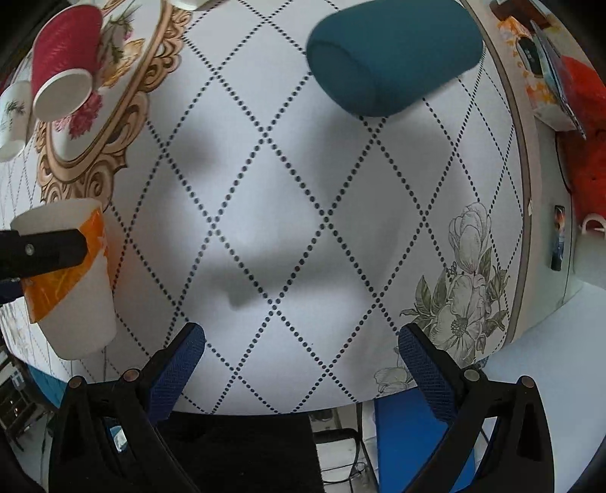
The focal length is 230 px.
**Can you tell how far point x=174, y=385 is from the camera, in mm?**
Estimated at 73 mm.

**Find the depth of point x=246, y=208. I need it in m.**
Close to 0.135 m.

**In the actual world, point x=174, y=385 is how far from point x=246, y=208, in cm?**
Close to 10.3 cm.

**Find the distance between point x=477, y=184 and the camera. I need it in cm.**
The camera is 14.1 cm from point x=477, y=184.

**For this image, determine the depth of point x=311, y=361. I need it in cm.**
It's about 15.8 cm away.

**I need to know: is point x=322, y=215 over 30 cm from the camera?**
no

